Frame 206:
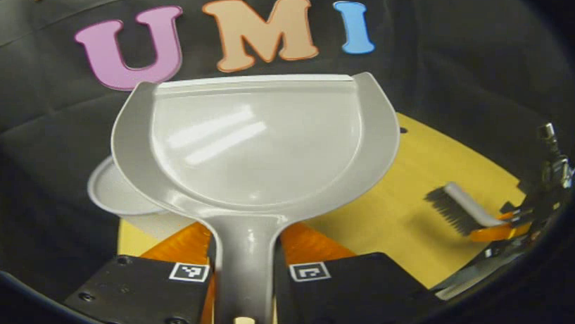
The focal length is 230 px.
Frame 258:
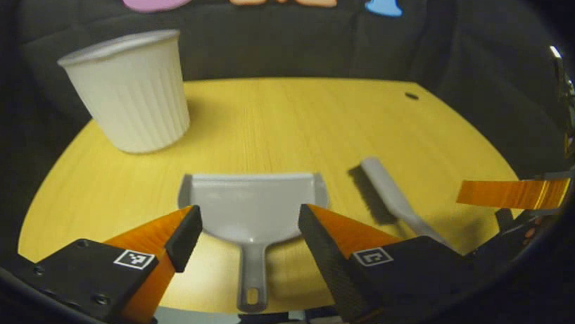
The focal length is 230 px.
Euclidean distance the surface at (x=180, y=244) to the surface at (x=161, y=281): 3 centimeters
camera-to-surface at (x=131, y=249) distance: 8 centimeters
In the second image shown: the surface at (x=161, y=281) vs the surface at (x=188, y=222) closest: The surface at (x=161, y=281)
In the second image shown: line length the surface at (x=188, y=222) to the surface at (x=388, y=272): 11 centimeters
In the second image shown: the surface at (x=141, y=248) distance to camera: 8 centimeters
